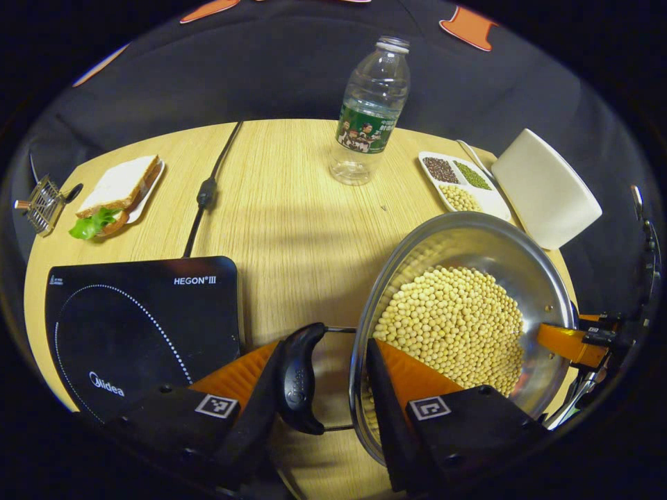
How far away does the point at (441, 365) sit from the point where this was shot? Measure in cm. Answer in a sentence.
From where the picture was taken, the point at (441, 365) is about 15 cm away.

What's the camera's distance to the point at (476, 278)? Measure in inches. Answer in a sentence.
The range from the camera to the point at (476, 278) is 8 in.

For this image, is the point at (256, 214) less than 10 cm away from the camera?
No.

